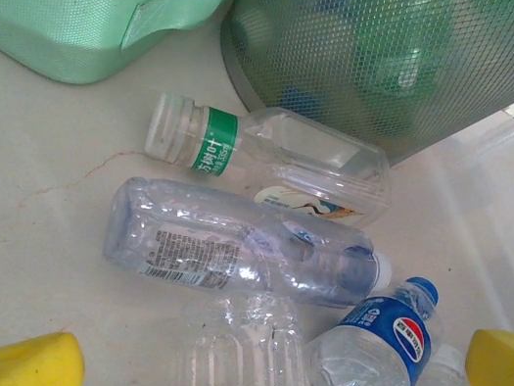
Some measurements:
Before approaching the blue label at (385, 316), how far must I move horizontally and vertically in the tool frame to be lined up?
You'd move 6.8 centimetres right and 8.6 centimetres down.

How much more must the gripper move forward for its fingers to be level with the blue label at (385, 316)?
11.0 centimetres.

